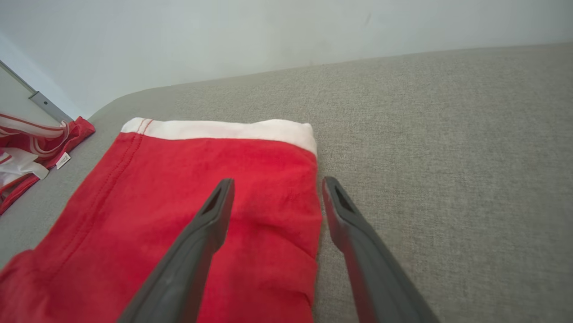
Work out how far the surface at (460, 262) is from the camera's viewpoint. The depth at the surface at (460, 262) is 11.2 cm.
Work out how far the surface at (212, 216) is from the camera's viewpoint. The depth at the surface at (212, 216) is 8.2 cm.
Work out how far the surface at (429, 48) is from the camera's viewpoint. The depth at the surface at (429, 48) is 36.7 cm.
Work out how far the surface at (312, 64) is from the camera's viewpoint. The depth at the surface at (312, 64) is 45.0 cm.
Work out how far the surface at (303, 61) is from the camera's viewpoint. The depth at the surface at (303, 61) is 45.1 cm.
